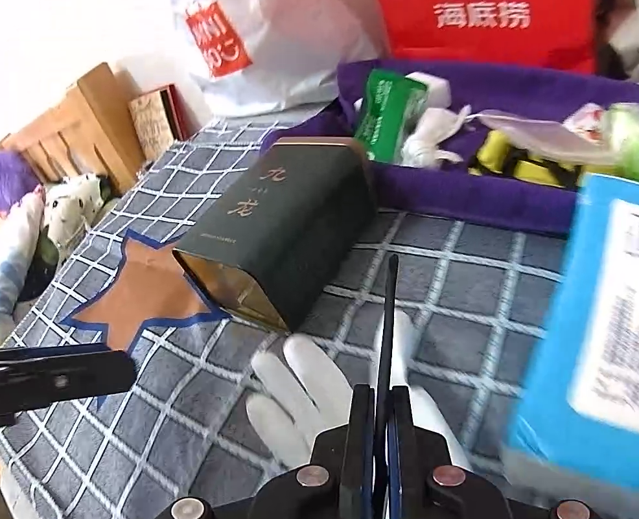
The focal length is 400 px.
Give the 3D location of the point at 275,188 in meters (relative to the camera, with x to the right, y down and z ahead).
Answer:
(-0.028, -0.044, 0.242)

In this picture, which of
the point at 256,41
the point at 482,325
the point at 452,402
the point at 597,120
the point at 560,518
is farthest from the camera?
the point at 256,41

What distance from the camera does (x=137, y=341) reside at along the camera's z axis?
282 millimetres

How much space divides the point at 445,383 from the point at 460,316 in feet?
0.137

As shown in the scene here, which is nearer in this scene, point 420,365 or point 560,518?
point 560,518

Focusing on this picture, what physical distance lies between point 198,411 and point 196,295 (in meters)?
0.100

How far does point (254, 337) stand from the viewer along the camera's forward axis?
0.813 ft

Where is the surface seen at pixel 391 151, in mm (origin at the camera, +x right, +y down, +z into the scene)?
(56, -88, 311)

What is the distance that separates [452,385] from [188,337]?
179 millimetres

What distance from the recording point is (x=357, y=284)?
251 mm

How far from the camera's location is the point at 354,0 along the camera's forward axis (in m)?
0.433

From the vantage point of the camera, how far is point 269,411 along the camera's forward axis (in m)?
0.194

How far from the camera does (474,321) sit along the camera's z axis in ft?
0.673

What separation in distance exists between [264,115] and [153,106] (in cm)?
47.3

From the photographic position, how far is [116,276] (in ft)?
1.172

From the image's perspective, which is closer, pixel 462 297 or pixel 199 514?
pixel 199 514

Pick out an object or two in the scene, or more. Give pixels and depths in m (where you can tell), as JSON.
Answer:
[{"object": "glove", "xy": [308, 392], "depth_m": 0.196}, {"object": "purple tray", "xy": [502, 205], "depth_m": 0.228}, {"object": "thin black strip", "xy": [389, 321]}, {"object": "blue tissue pack", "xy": [638, 334], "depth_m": 0.111}]

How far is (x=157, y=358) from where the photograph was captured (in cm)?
26.1
